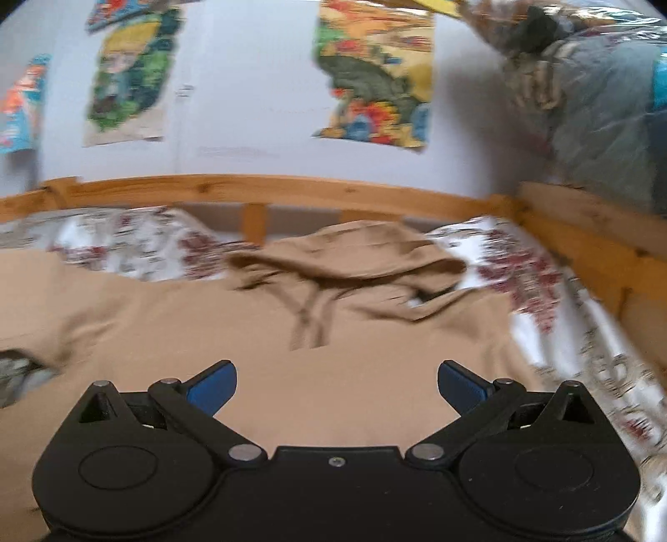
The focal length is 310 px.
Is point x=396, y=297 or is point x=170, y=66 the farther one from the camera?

point x=170, y=66

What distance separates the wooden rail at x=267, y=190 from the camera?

0.558 metres

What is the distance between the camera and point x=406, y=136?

0.600 metres

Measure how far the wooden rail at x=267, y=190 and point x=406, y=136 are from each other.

0.314 metres

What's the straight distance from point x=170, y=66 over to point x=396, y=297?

0.696 metres

